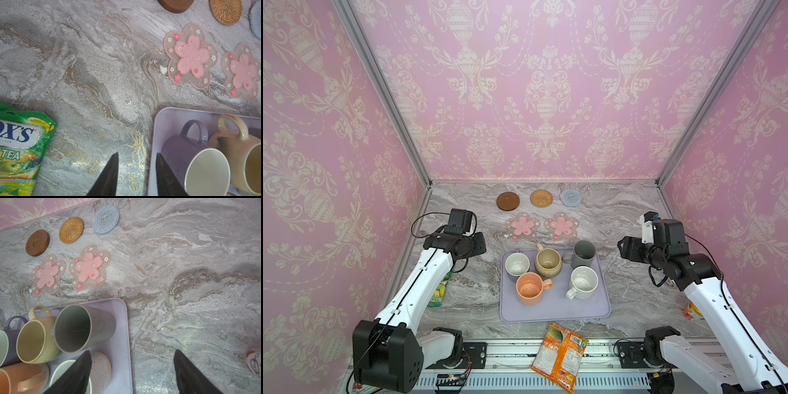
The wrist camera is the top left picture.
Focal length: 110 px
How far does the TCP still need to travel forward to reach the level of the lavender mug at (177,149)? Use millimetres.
78 mm
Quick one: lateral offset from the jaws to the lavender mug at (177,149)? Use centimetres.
right 7.5 cm
